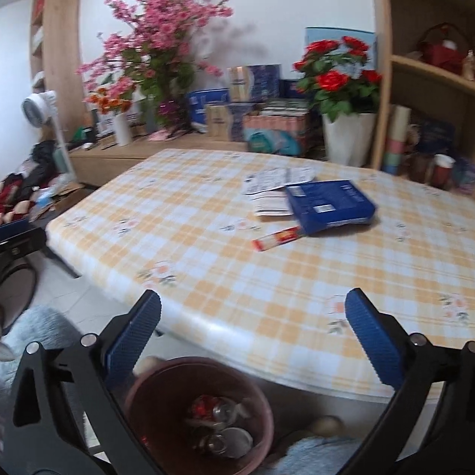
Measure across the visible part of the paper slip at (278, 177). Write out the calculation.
Actual span ≈ 16.7 cm
Opposite edges: (243, 185), (313, 170)
Span in pixels = √((313 - 243)² + (185 - 170)²) = 72 px
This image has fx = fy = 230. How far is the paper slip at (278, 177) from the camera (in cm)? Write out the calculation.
Depth = focal length · actual span / span in pixels = 230 · 16.7 / 72 = 53.3 cm
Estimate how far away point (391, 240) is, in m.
0.371
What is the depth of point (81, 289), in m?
0.885
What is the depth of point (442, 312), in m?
0.240
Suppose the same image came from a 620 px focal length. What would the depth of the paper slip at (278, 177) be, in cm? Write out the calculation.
Depth = focal length · actual span / span in pixels = 620 · 16.7 / 72 = 143.8 cm
